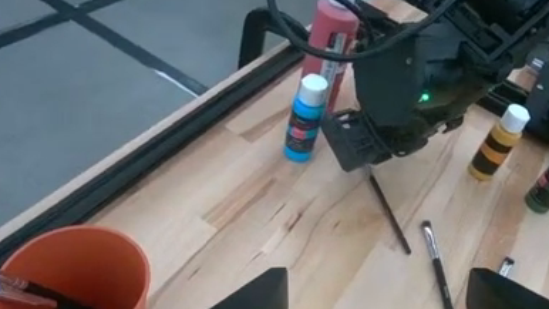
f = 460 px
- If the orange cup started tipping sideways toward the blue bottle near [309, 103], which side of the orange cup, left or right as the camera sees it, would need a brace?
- Right.
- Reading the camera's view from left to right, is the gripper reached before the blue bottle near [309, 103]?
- No.
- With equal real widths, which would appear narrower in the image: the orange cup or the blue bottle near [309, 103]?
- The blue bottle.
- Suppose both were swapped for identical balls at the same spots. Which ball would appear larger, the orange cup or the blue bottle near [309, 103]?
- The orange cup.
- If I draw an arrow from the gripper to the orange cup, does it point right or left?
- Left.
